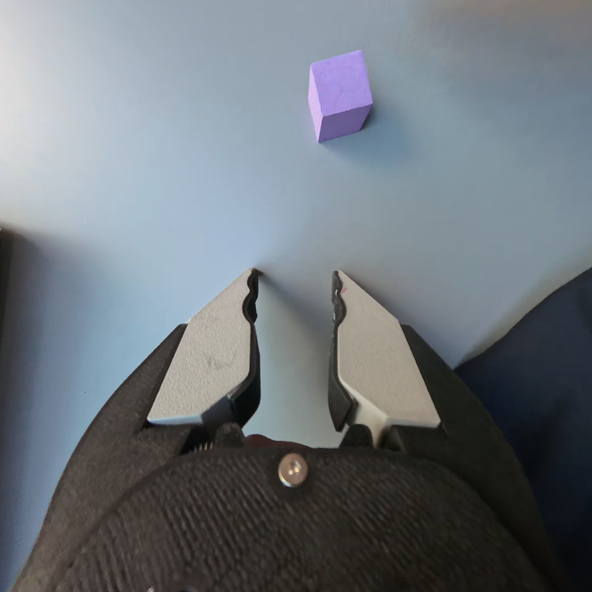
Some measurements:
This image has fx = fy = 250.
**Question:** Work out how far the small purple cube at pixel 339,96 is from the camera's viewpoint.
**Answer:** Approx. 121 millimeters

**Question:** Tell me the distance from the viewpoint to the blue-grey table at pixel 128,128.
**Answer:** Approx. 145 millimeters

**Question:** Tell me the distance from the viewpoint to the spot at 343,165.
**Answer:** Approx. 147 millimeters

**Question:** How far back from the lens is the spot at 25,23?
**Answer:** Approx. 139 millimeters

